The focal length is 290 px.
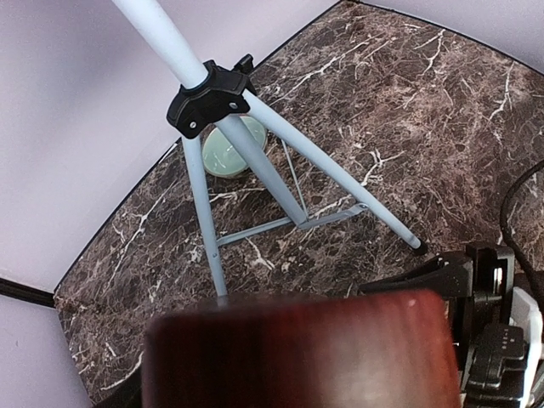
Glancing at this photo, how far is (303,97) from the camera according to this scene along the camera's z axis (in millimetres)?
537

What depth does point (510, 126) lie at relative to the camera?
357 millimetres

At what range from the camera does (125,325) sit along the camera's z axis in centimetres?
47.3

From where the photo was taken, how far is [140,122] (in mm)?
558

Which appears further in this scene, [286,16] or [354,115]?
[286,16]

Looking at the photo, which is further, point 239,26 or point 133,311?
point 239,26

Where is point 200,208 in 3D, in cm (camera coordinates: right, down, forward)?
(-5.6, 0.3, 24.9)

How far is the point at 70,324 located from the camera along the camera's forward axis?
1.737 ft

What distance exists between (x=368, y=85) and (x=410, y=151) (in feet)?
0.545

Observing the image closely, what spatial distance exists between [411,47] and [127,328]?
0.795 m

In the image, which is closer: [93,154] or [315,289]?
[315,289]

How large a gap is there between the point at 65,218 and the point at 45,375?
0.357 meters

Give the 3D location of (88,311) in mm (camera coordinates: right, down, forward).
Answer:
(-379, 229, 521)

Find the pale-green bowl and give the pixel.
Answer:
(228, 149)

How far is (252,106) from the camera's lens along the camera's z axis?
0.184 metres

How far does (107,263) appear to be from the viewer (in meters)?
0.551

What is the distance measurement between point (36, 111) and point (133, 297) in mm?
391

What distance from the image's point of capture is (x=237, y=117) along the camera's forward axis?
211mm
